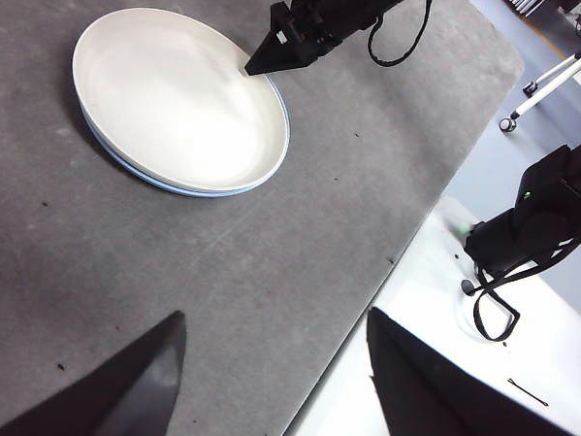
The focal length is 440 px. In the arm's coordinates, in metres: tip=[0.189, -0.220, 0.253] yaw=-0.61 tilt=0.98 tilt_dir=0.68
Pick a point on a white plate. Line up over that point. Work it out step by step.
White plate: pixel (168, 94)
Going straight down, the gripper lands at: (152, 429)
Error right in the picture ≈ -0.032 m (measured in the arm's xy plane; from this camera angle, the point appears right of the landing spot)
Error up in the picture ≈ 0.292 m
Picture right, in the arm's axes = (cos(yaw), sin(yaw)) = (cos(-0.61), sin(-0.61)) = (0.820, -0.573)
Picture up, in the arm's axes = (-sin(yaw), cos(yaw)) = (0.573, 0.820)
Move = error right × picture right + error up × picture up = -0.032 × (0.820, -0.573) + 0.292 × (0.573, 0.820) = (0.141, 0.258) m
Target = tip + move = (0.189, -0.220) + (0.141, 0.258) = (0.330, 0.038) m
Length of the move = √(0.141² + 0.258²) = 0.294 m
Lined up before moving (within 0.02 m)? 0.294 ≥ 0.02, so no
